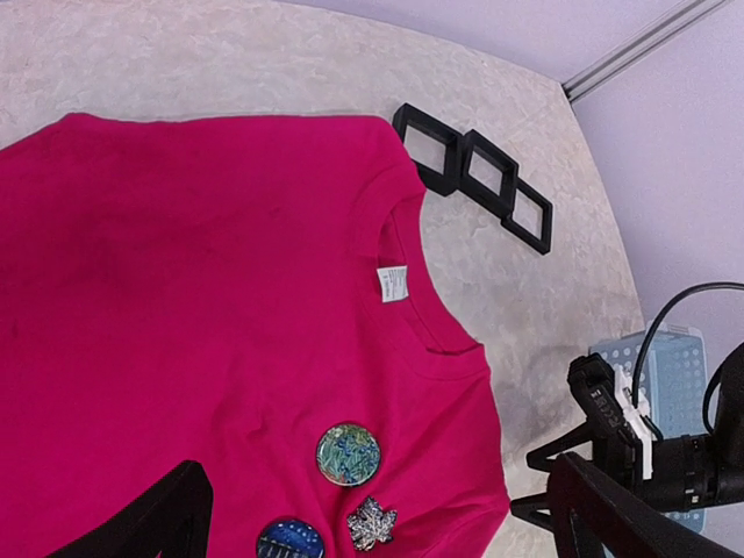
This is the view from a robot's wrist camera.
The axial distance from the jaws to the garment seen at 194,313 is 14 centimetres.
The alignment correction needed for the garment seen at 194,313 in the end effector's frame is 11 centimetres to the left and 4 centimetres down.
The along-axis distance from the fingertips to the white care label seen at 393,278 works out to 20 centimetres.
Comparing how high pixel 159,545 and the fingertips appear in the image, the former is lower.
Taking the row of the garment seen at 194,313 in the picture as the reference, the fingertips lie below it.
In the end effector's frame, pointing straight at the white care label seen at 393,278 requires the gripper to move down.
